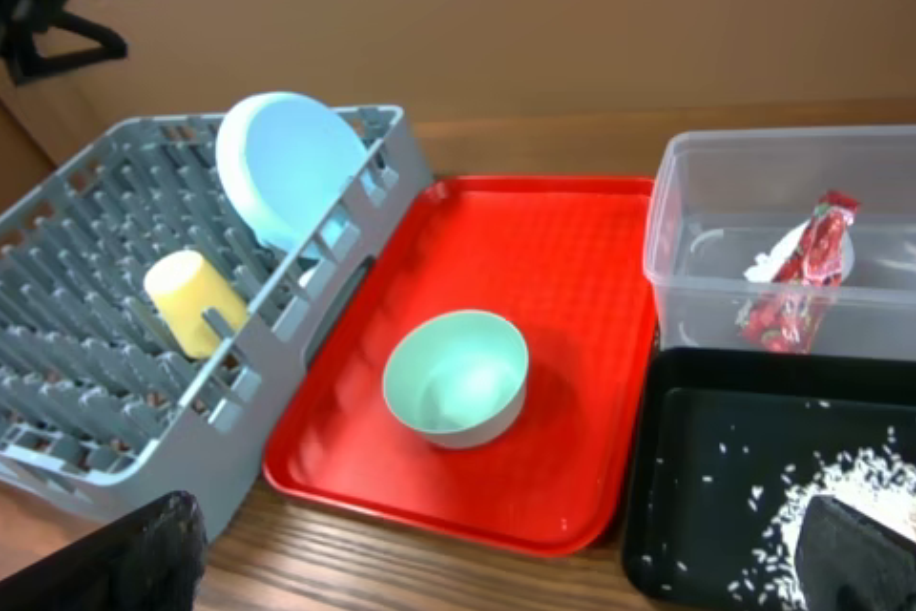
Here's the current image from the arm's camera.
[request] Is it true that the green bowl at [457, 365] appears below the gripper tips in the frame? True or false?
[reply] false
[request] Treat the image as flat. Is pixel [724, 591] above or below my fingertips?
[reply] below
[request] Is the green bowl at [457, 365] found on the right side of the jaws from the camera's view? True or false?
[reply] false
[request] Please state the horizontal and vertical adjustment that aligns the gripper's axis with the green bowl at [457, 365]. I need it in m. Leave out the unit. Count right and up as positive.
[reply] (-0.040, -0.207)
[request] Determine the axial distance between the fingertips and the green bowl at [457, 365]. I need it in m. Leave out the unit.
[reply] 0.393
